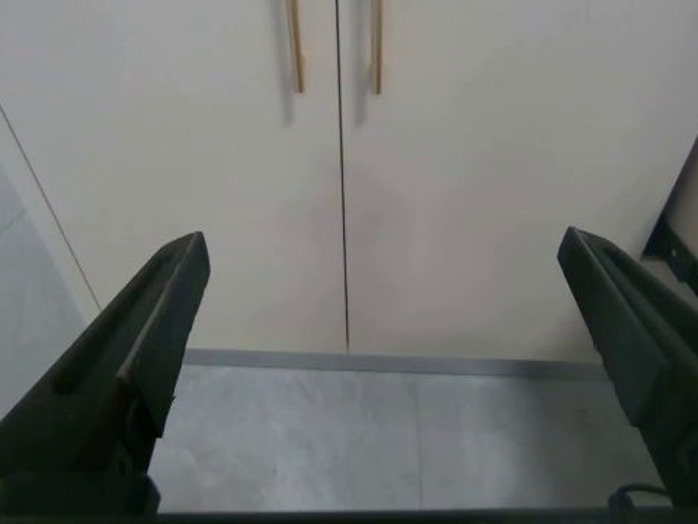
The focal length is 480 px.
- Of the surface at (423, 417) and the cabinet doors located at (352, 175), which is a longer way from the camera?
- The surface at (423, 417).
- Of the surface at (559, 486) and the surface at (192, 89), which is a longer way from the camera?
- The surface at (559, 486).
- Of the surface at (420, 86) and the surface at (420, 358), which is a longer way from the camera?
- The surface at (420, 358).
- Checking: how far is the surface at (505, 498) from my camera right now?
- 75.4 centimetres.
- I'd like the distance from the camera to the surface at (281, 486).
- 78.1 centimetres.
